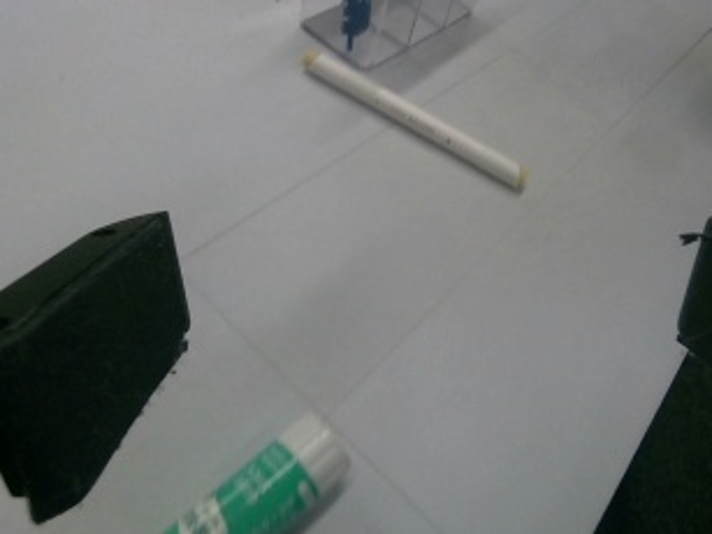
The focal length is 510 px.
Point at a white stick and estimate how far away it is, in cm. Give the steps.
Location: (321, 63)
Opposite edges: (305, 55), (525, 181)
Span in pixels = √((525 − 305)² + (181 − 55)²) = 254 px
Physical span ≈ 14.6 cm
Depth = focal length × physical span / span in pixels = 510 × 14.6 / 254 = 29.3 cm
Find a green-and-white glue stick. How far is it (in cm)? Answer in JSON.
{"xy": [240, 521], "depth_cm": 15.1}
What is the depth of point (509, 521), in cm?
19.2
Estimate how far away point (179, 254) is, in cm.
21.9
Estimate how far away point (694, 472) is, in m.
0.230
